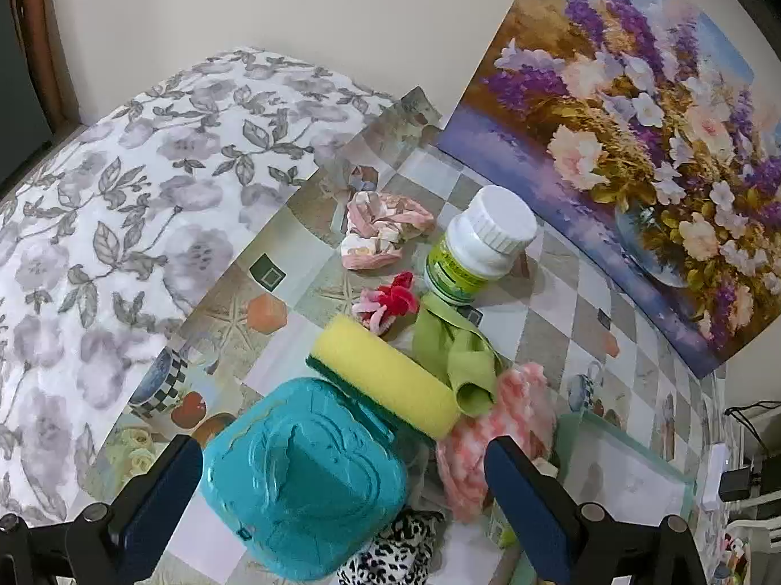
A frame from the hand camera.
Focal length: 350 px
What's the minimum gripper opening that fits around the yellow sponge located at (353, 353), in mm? 24
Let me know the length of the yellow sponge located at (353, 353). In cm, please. 7.5
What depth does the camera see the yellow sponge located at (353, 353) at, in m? 0.153
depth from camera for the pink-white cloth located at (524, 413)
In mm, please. 202
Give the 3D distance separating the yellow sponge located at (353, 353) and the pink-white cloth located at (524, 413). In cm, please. 13.1
